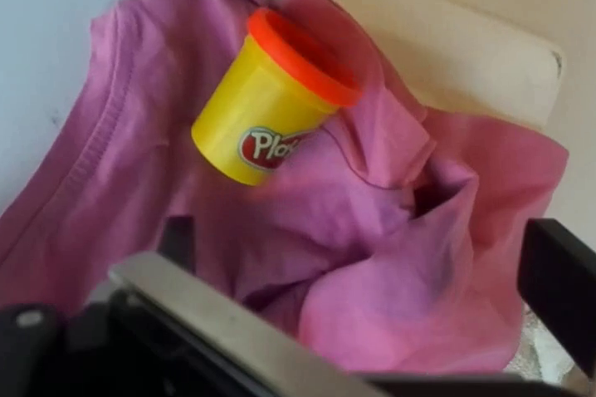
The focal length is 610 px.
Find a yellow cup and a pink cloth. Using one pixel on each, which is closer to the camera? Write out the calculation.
Yellow cup: at (285, 86), depth ≈ 22.1 cm
Pink cloth: at (362, 251), depth ≈ 26.3 cm
Comparison: 22.1 < 26.3
Closer to the camera: yellow cup
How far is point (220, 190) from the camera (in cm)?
25.8
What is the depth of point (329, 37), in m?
0.25
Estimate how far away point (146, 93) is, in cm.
24.1
